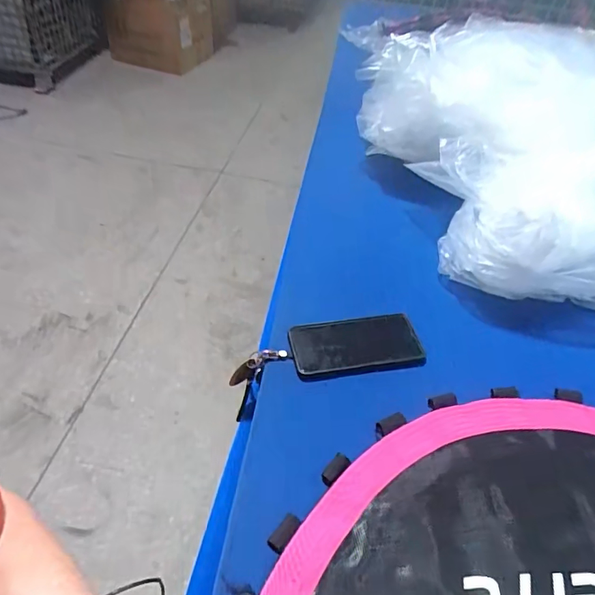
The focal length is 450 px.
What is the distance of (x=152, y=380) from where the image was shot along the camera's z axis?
138.5 centimetres

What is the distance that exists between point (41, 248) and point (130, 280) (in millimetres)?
495

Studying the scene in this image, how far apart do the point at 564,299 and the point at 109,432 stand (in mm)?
1155

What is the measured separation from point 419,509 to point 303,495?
0.115 metres

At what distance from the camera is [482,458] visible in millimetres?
491

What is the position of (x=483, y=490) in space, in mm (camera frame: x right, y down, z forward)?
(191, 199, 467)

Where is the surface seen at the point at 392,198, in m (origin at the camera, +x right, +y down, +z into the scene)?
(0.179, -0.187, 0.855)

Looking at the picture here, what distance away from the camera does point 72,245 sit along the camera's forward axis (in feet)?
6.168

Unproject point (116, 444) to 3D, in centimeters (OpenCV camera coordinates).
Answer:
(-49.5, 40.2, 124.4)

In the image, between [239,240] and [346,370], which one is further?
[239,240]

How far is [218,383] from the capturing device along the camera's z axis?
54.65 inches

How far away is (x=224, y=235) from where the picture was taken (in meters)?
1.847

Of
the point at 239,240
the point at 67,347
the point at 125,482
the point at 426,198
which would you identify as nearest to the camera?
the point at 426,198

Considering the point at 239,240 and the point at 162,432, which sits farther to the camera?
the point at 239,240

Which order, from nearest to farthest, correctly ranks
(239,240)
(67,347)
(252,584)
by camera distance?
1. (252,584)
2. (67,347)
3. (239,240)

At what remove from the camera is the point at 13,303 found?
1.628m

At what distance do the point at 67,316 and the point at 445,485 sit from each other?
56.67 inches

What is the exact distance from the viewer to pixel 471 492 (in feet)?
1.523

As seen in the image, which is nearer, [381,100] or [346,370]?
[346,370]

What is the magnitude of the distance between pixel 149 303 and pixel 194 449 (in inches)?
22.95

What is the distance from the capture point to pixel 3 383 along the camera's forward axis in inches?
51.92

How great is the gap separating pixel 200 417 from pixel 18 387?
532 millimetres

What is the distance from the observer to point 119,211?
6.807 ft
